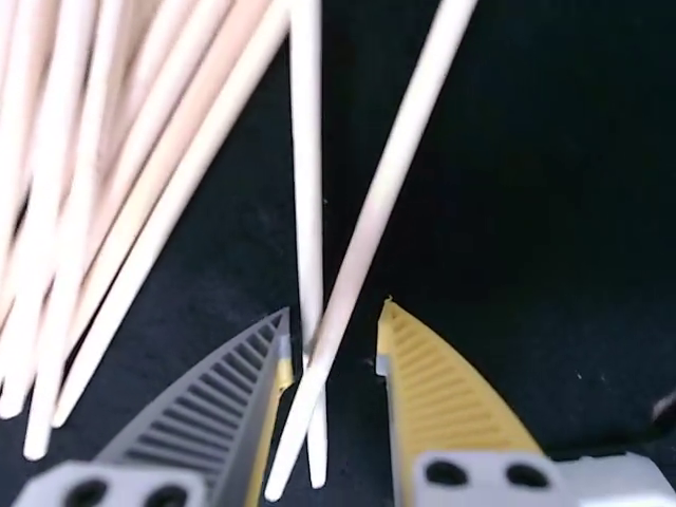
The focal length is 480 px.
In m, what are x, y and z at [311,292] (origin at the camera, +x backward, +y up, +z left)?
(-0.123, -0.011, 0.004)

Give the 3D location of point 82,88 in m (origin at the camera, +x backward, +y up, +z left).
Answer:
(-0.104, 0.034, 0.052)

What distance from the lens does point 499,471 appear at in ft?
0.237

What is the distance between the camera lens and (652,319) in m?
0.130

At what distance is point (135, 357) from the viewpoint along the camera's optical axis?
136 millimetres

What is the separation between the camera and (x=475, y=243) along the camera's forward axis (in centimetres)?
12.1

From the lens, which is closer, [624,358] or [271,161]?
[271,161]

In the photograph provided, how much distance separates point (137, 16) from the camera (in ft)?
0.324

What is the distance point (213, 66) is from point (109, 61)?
2.1 centimetres

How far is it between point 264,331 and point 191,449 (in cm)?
3.7

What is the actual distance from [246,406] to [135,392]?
2.56 inches

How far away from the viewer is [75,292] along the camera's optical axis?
0.120m

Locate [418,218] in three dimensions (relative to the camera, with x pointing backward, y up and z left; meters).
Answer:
(-0.118, 0.007, -0.023)

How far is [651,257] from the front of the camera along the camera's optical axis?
12.2 cm

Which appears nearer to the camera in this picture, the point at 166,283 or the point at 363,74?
the point at 363,74

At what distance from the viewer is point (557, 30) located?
0.100 meters

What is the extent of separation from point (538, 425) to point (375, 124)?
104 millimetres

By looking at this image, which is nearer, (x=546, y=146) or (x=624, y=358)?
(x=546, y=146)

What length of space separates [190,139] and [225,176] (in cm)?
1.1

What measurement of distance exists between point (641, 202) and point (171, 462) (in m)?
0.117

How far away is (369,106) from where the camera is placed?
10.7 centimetres
